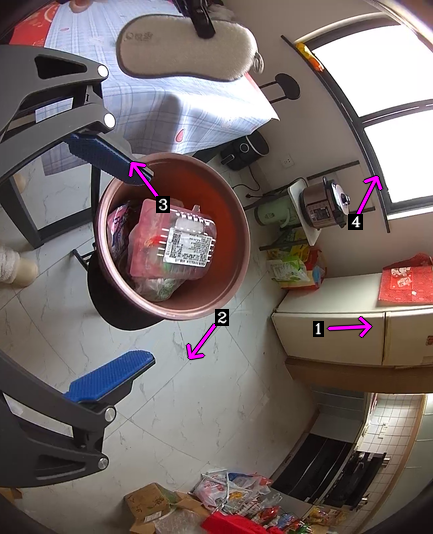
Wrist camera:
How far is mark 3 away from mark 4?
Roughly 1601 mm
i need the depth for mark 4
Roughly 986 mm
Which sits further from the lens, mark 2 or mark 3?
Mark 2
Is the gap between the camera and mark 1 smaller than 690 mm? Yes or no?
No
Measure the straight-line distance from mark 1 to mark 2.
Roughly 1050 mm
